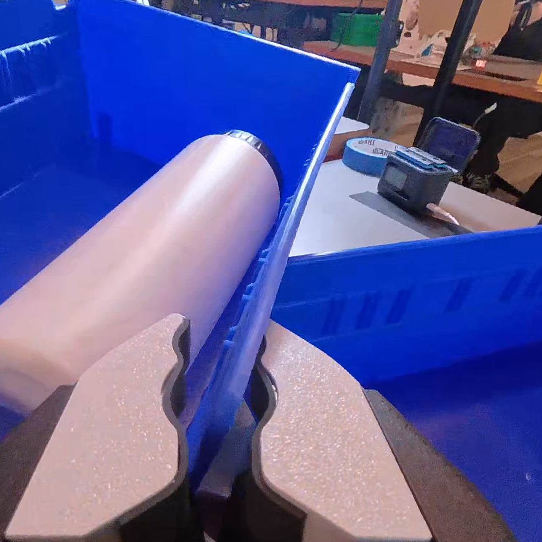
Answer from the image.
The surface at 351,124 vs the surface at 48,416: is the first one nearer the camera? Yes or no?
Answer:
no
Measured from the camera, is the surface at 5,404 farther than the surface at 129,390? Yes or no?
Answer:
yes
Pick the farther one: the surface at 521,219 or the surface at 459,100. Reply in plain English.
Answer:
The surface at 459,100 is farther.
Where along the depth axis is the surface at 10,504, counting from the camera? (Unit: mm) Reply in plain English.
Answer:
Roughly 56 millimeters.
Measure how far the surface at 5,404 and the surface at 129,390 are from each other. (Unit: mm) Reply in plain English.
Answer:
Estimated: 62 millimeters.
